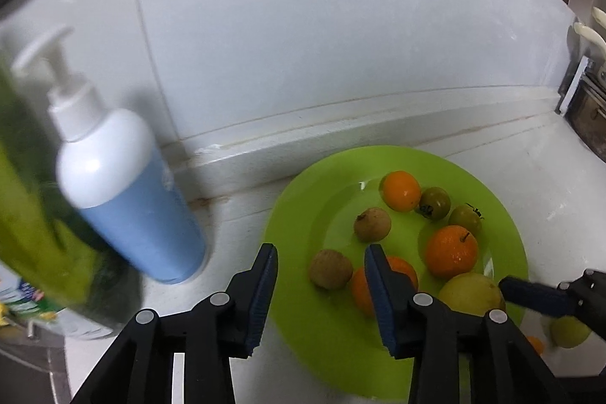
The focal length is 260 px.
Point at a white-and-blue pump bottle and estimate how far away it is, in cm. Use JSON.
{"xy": [113, 173], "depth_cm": 8.8}
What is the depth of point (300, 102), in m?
0.212
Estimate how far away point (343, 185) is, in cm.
22.6
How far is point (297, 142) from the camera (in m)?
0.223
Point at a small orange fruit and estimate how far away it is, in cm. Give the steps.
Pixel: (400, 190)
Opposite edges: (387, 175), (414, 207)
Size in pixels = √((414 - 387)² + (207 - 175)²) = 42 px
Physical size ≈ 3.5 cm
Depth = focal length · physical size / size in pixels = 260 · 3.5 / 42 = 21.7 cm
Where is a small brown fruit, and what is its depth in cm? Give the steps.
Pixel: (372, 225)
Opposite edges: (356, 236), (388, 215)
Size in pixels = √((388 - 356)² + (236 - 215)²) = 38 px
Physical size ≈ 2.8 cm
Depth = focal length · physical size / size in pixels = 260 · 2.8 / 38 = 19.2 cm
